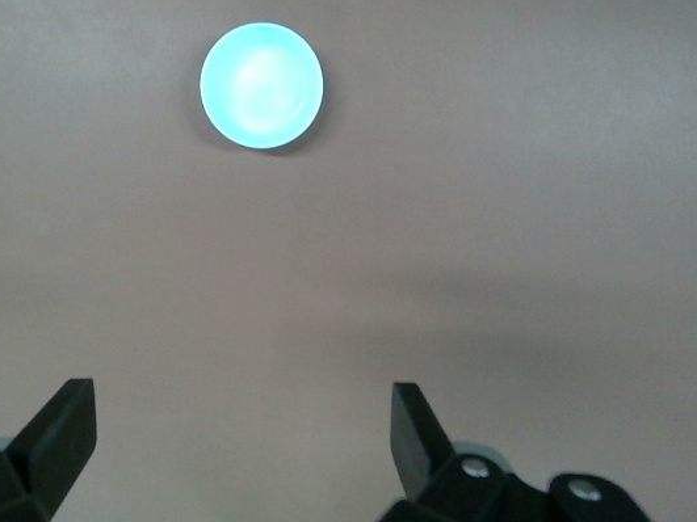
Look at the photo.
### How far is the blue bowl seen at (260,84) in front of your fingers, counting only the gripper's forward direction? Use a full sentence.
Measured along the approach axis, the fingertips are short of the blue bowl seen at (260,84) by 15.2 inches.

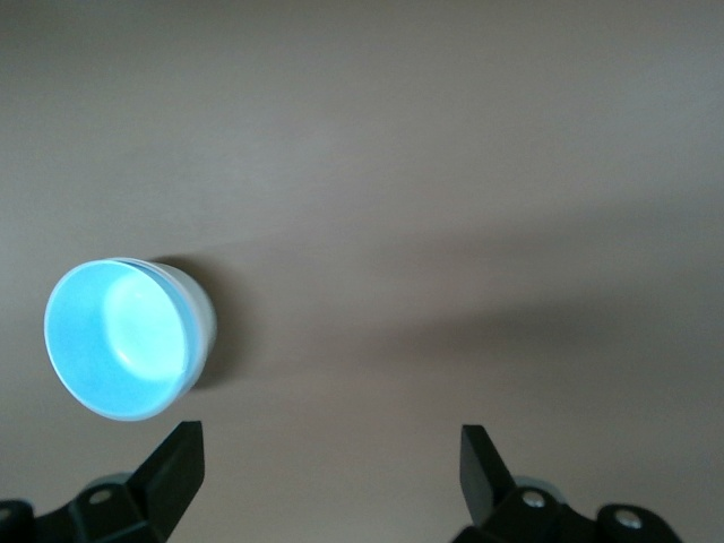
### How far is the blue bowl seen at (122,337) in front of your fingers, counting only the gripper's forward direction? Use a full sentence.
Measured along the approach axis, the fingertips are short of the blue bowl seen at (122,337) by 7.4 inches.

